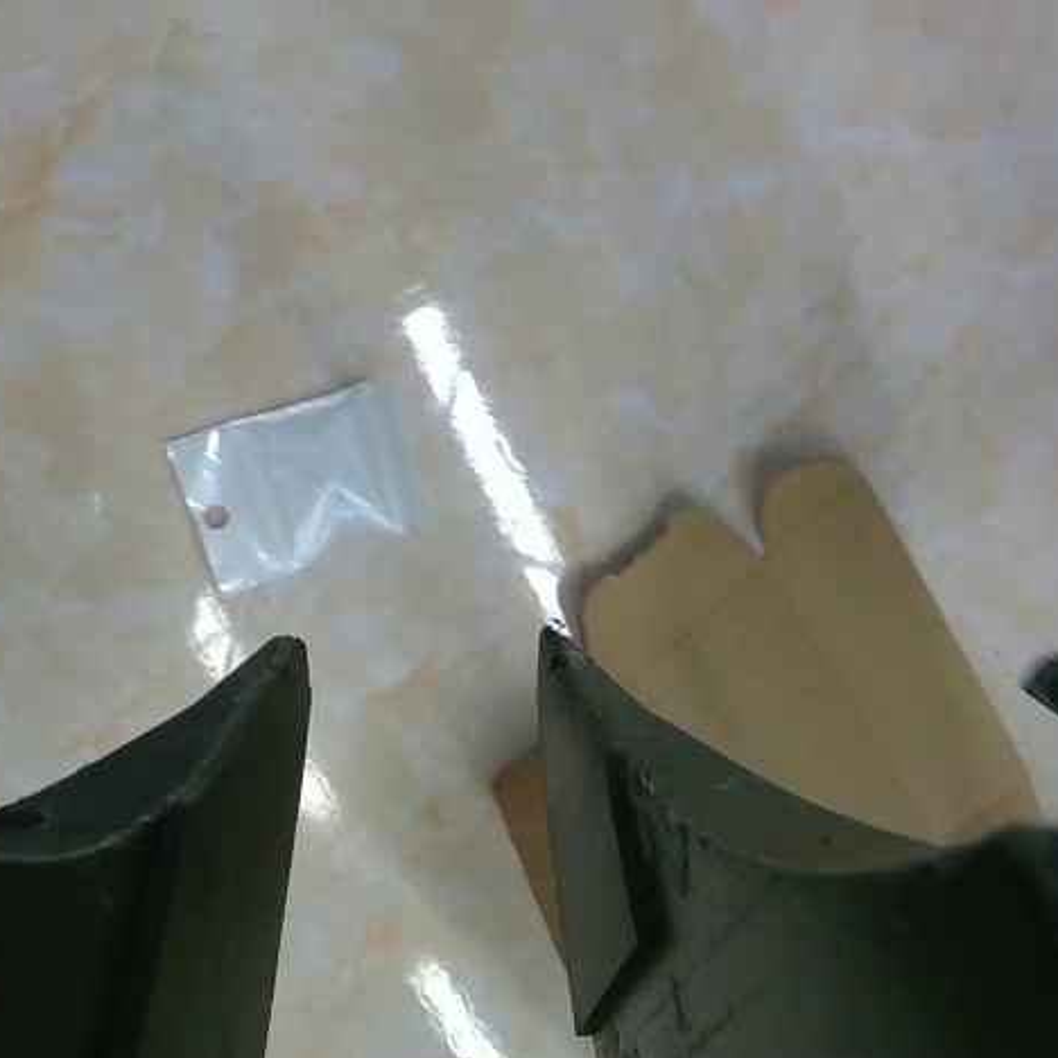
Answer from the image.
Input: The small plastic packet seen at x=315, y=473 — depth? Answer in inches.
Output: 11.4 in
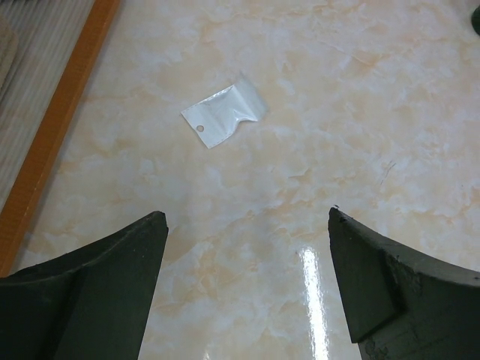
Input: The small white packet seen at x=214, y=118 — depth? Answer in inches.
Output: 12.0 in
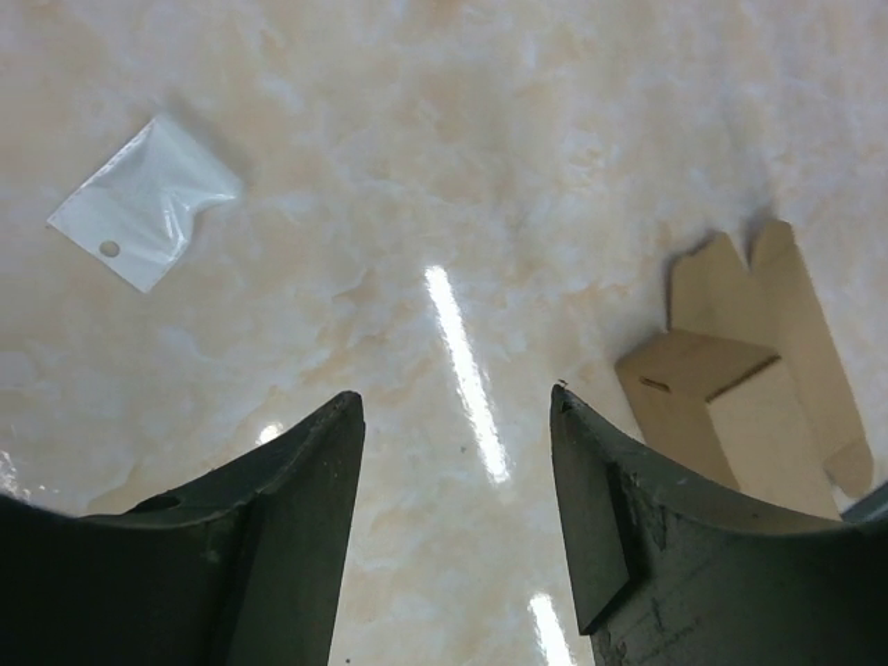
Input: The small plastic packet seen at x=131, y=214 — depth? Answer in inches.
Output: 9.9 in
